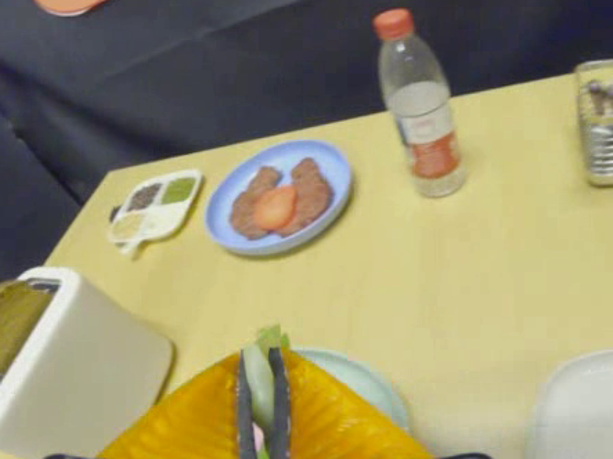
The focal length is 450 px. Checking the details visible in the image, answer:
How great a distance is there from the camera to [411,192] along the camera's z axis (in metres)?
0.53

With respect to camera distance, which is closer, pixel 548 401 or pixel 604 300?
pixel 548 401

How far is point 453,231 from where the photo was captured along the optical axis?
0.46 meters

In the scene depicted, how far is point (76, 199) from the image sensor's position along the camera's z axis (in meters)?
1.05

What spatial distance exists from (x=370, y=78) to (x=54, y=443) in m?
0.75

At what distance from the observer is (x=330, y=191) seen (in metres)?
0.55

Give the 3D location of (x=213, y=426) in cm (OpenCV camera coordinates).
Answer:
(-2.2, 5.9, 10.1)

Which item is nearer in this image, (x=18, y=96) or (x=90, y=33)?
(x=90, y=33)

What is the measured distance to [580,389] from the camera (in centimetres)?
27.6

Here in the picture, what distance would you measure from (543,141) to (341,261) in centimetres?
29.9

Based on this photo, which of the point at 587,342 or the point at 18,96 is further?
the point at 18,96

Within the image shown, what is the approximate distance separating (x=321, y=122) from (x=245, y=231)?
0.36 meters

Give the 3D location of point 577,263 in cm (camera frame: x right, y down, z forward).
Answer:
(25.5, 4.8, 36.3)

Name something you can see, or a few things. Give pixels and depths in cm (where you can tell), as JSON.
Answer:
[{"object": "pale round plate", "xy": [372, 382], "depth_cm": 34.8}, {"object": "wooden table", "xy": [550, 259], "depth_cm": 38.2}, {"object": "clear bottle", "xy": [419, 104]}, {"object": "leafy greens", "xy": [271, 339]}, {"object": "small divided dish", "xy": [154, 205], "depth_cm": 68.2}, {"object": "blue plate", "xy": [276, 156], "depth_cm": 64.4}]

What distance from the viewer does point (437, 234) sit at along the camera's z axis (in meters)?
0.46

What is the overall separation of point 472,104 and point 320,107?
301 millimetres

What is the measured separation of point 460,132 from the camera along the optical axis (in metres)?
0.56

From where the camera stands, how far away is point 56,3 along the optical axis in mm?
675
